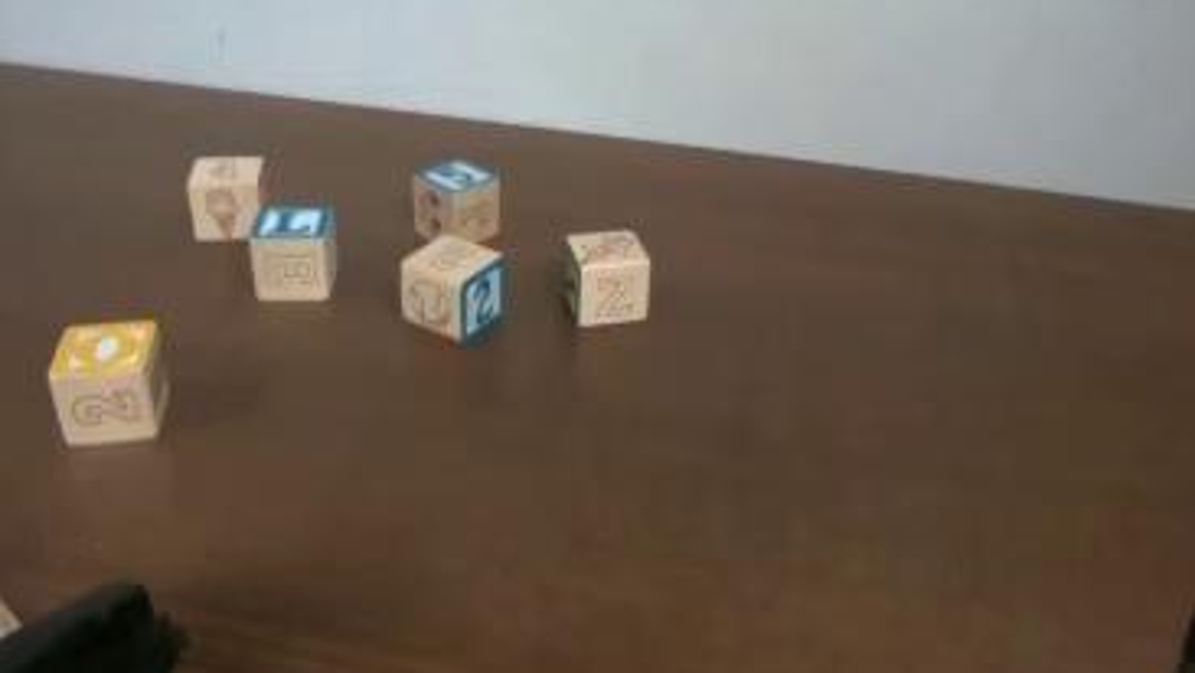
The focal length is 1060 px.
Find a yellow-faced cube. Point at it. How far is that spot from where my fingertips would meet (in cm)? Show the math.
Where the fingertips would meet: pixel (664, 643), depth ≈ 9.5 cm
Yellow-faced cube: pixel (109, 380), depth ≈ 35.7 cm
Forward = object depth − fingertip depth = 35.7 − 9.5 = 26.2 cm
Right of the fingertips ≈ -18.8 cm
Down from the fingertips ≈ 0.8 cm
Total distance = √(forward² + right² + down²) = √(26.2² + (-18.8)² + 0.8²) = 32.3 cm
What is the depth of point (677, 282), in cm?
49.4
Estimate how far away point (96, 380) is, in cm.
35.5
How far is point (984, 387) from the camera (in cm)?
43.8
